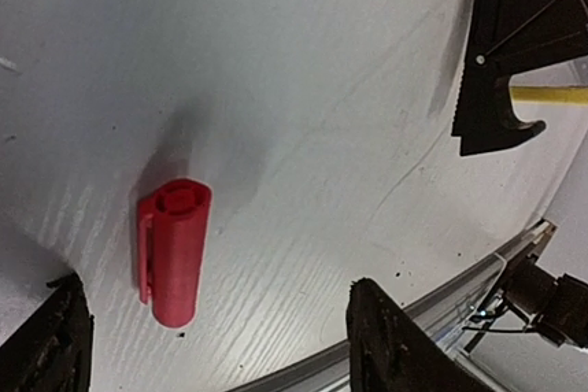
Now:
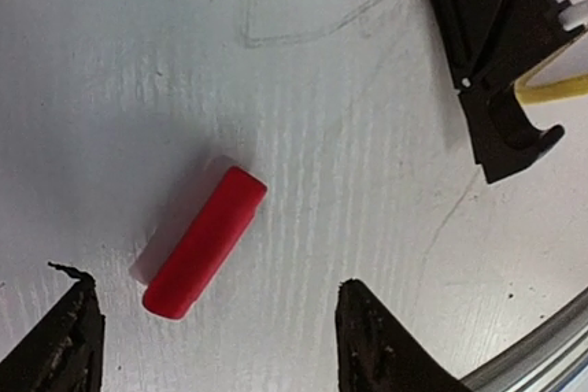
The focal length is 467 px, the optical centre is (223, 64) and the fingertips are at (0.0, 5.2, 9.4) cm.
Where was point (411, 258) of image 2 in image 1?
[365, 209]
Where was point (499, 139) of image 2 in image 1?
[492, 118]
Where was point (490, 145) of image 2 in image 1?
[476, 122]
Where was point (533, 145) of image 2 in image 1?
[518, 132]
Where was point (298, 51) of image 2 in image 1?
out of view
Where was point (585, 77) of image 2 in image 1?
[555, 89]
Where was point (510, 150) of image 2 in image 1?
[500, 129]
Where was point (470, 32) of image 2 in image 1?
[504, 17]
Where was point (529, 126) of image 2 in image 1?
[513, 115]
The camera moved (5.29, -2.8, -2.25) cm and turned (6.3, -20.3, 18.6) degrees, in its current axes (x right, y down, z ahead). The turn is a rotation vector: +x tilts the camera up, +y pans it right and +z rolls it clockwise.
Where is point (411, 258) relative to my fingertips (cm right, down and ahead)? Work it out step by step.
Match in image 1: (365, 209)
Lens distortion: noticeable, but triangulation still works here
With the camera's turn undone = (365, 209) rotated by (-6.3, 20.3, -18.6) degrees = (651, 208)
Disparity in x = 651 − 411 = 240 px
Pixels from centre = 651 − 223 = 428 px
Depth = (focal length × move right − pixels from centre × move ahead) / disparity = (467 × 5.29 − 428 × (-2.25)) / 240 = (2470.43 − (-963)) / 240 = 3433.43 / 240 = 14.3 cm
Right of the camera ≈ 6.5 cm
Down from the camera ≈ 6.7 cm
Offset = (right, down, depth) − fingertips = (6.5, 6.7, 14.3) − (0.0, 5.2, 9.4) = (6.5, 1.5, 4.9) cm
Between the fingers? no
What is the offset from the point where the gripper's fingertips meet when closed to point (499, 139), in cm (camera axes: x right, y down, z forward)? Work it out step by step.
Match in image 1: (492, 118)
Lens distortion: noticeable, but triangulation still works here
With the camera's turn undone = (492, 118) rotated by (-6.3, 20.3, -18.6) degrees = (802, 43)
Disparity in x = 802 − 499 = 303 px
Pixels from centre = 802 − 223 = 579 px
Depth = (focal length × move right − pixels from centre × move ahead) / disparity = (467 × 5.29 − 579 × (-2.25)) / 303 = (2470.43 − (-1302.75)) / 303 = 3773.18 / 303 = 12.5 cm
Right of the camera ≈ 8.5 cm
Down from the camera ≈ 2.3 cm
Offset = (right, down, depth) − fingertips = (8.5, 2.3, 12.5) − (0.0, 5.2, 9.4) = (8.5, -2.9, 3.1) cm
Between the fingers? no
